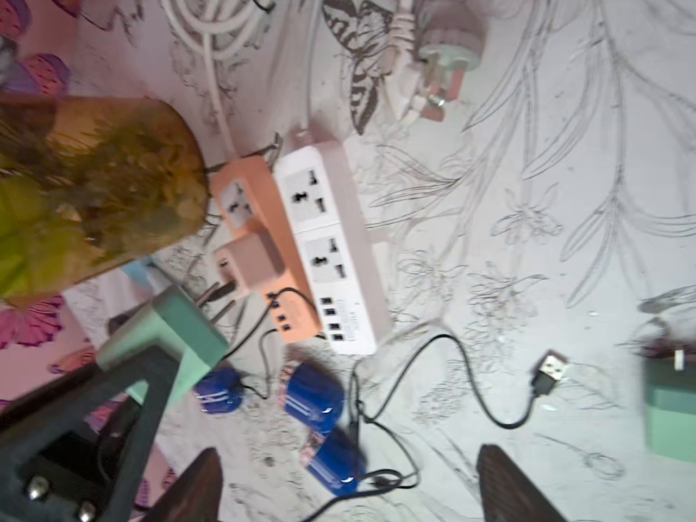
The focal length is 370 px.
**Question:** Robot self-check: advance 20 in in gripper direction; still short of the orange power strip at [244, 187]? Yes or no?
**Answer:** No.

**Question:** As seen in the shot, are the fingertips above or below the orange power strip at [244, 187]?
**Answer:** Below.

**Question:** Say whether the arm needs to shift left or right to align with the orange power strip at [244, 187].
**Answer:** Left.

